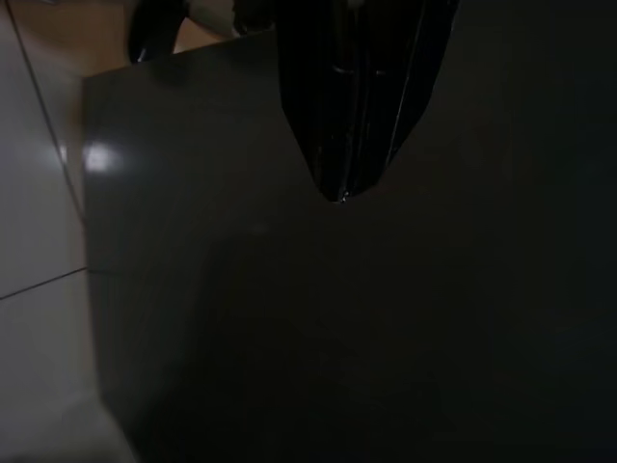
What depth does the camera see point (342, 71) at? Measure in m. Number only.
0.068
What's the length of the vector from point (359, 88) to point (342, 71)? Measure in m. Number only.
0.004
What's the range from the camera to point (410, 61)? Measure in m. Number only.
0.067
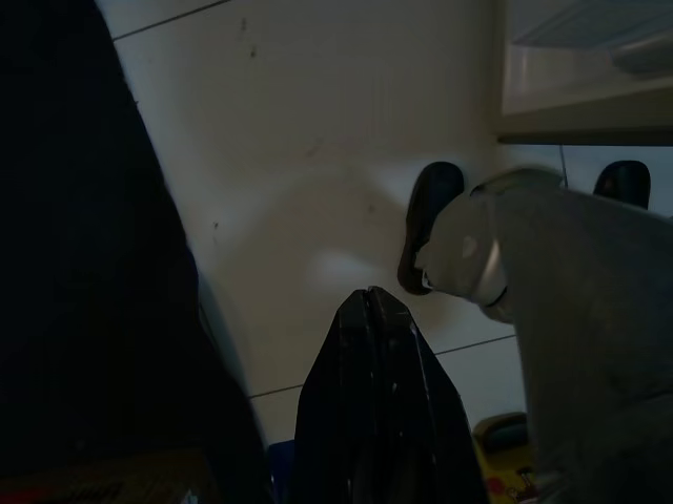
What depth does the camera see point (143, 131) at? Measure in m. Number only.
0.553
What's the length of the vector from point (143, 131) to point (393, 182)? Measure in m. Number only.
0.334
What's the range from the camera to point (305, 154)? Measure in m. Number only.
0.576
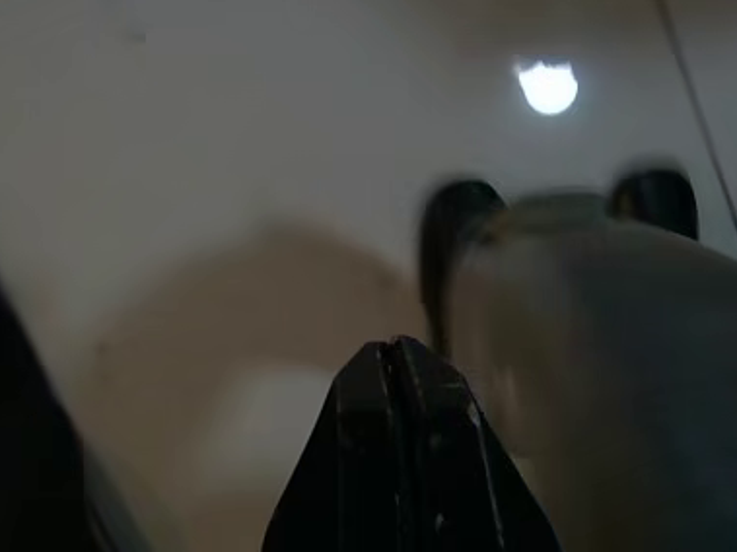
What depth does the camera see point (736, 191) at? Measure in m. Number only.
0.598
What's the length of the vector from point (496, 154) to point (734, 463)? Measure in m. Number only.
0.487
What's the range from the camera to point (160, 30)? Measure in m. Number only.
0.576
